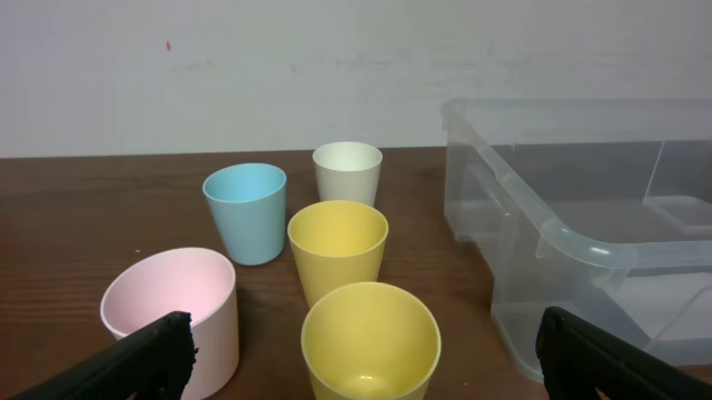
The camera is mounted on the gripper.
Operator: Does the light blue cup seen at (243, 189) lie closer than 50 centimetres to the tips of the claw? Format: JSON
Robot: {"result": true}
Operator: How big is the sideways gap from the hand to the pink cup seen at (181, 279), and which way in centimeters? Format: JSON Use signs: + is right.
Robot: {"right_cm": -12.6}
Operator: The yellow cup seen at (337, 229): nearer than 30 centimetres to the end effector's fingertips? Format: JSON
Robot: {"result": true}
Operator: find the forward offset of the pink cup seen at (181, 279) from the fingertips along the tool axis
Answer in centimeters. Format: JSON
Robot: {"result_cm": 13.6}
